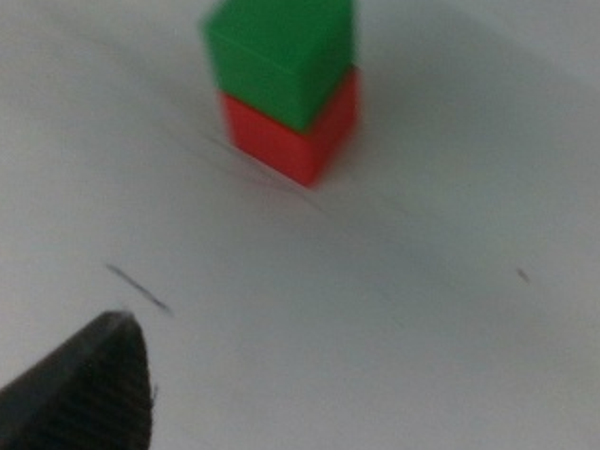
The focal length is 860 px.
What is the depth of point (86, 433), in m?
0.095
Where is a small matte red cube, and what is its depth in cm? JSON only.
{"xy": [299, 152], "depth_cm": 42.7}
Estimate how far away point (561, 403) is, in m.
0.400
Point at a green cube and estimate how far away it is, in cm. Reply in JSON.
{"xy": [278, 27], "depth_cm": 37.8}
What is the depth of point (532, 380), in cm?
40.4
